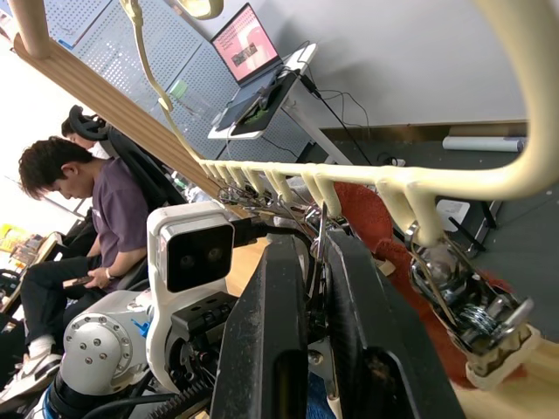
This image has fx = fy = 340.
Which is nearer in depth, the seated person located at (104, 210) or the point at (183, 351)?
The closer one is the point at (183, 351).

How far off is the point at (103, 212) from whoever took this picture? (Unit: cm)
It's about 115.3 centimeters away.

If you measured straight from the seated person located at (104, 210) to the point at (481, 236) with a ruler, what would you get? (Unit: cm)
Around 120.8 centimeters, point to point.

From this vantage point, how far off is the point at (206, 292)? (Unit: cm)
21.6 centimeters.

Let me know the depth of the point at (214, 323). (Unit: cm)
Depth: 18.9 centimeters.

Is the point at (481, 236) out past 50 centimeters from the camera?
yep

